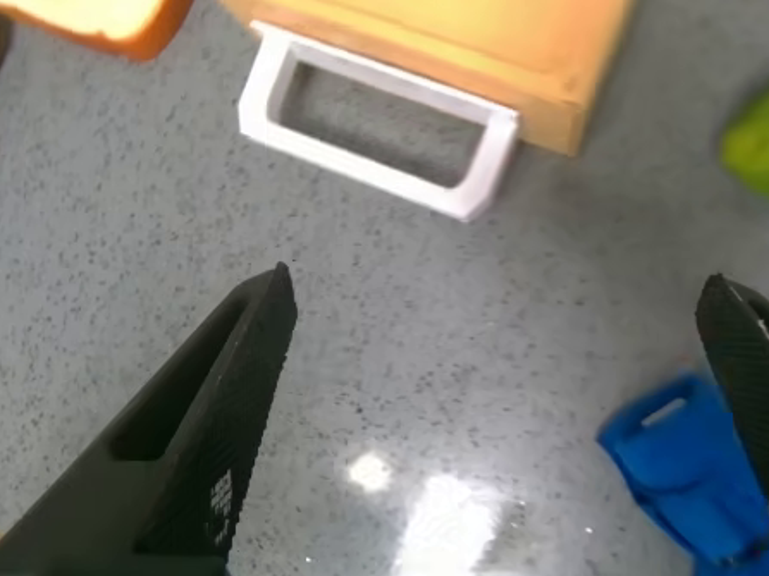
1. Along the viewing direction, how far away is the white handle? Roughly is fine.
Roughly 11 in.
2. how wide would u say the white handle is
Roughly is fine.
Roughly 2 in.
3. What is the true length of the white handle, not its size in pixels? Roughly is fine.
Roughly 6 in.
